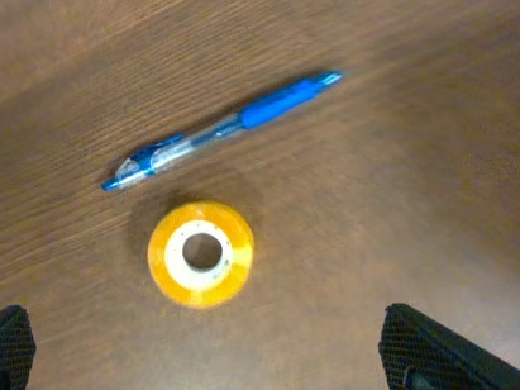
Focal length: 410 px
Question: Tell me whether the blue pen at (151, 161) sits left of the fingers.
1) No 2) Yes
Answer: 2

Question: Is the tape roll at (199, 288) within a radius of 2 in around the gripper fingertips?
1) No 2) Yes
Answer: 1

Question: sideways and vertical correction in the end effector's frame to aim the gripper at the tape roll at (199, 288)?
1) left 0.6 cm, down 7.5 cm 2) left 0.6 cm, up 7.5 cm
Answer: 1

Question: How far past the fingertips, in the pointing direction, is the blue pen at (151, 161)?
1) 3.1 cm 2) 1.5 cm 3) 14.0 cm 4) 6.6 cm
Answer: 3

